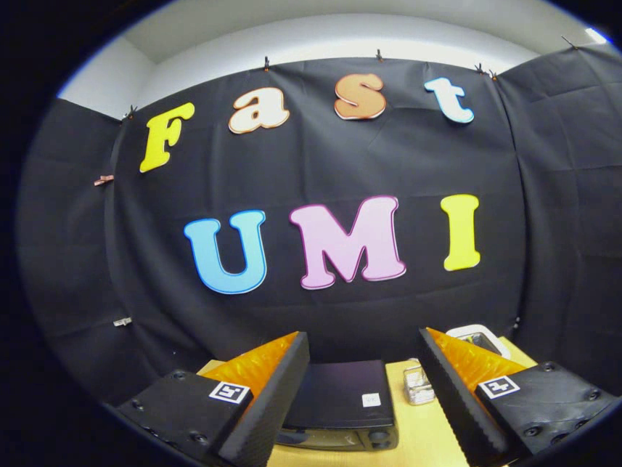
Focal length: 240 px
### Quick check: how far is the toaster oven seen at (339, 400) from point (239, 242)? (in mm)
The distance is about 678 millimetres.

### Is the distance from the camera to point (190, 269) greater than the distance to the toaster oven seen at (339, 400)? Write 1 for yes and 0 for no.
1

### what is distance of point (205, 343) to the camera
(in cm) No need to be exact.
89 centimetres.

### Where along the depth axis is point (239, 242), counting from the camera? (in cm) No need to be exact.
85 centimetres or so.

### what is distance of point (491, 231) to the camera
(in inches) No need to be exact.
29 inches from the camera.

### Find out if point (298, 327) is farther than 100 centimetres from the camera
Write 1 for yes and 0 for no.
0

